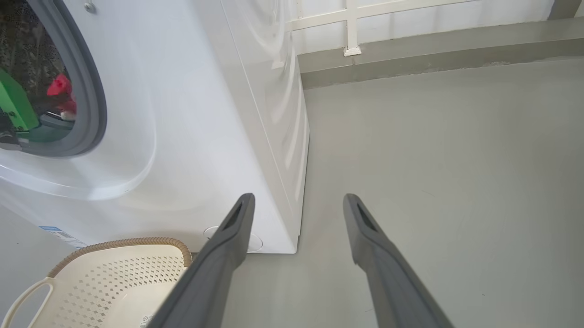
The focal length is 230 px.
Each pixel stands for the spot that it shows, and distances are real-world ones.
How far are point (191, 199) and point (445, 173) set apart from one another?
1.682 ft

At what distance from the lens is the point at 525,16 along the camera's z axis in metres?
0.831

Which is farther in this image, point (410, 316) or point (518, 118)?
point (518, 118)

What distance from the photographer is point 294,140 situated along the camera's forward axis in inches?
17.68

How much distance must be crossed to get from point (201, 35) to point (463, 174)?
0.555 metres

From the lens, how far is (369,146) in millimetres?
609

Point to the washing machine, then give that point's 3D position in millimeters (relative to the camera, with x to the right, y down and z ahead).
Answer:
(196,136), at (-98, -28, 236)

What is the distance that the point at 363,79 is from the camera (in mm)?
892

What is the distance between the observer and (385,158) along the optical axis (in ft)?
1.859

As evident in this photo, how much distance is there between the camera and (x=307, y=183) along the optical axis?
56.4 cm

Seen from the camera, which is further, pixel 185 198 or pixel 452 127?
pixel 452 127

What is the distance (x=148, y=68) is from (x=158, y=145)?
90mm

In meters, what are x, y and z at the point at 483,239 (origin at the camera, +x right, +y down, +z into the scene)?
(0.332, 0.131, 0.380)

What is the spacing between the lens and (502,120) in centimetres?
56.7

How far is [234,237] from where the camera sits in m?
0.077

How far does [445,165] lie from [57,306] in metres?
0.796

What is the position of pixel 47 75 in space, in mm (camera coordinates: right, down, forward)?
(-366, -134, 321)

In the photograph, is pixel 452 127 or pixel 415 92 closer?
pixel 452 127
